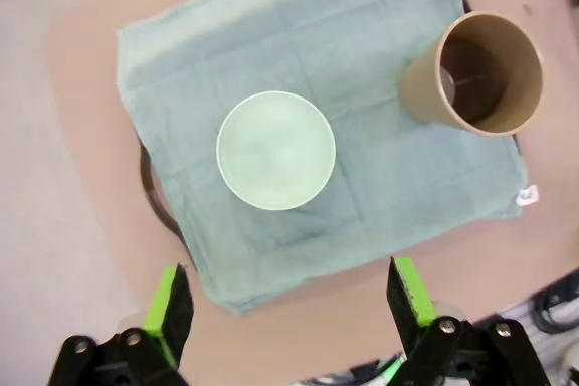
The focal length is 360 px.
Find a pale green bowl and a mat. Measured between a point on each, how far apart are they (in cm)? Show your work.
Pale green bowl: pixel (276, 150), depth: about 39.3 cm
Mat: pixel (332, 32), depth: about 37.5 cm
Gap across the image: about 14.0 cm
Depth gap = 39.3 - 37.5 = 1.8 cm
Straight-line distance = sqrt(gap across the image^2 + depth gap^2) = sqrt(14.0^2 + 1.8^2) = 14.1 cm
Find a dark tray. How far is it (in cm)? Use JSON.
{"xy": [149, 192], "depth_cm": 38.4}
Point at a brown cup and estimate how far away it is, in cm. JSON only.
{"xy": [474, 72], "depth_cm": 34.5}
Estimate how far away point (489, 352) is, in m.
0.090
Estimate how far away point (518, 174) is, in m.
0.371
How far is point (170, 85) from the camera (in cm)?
38.4
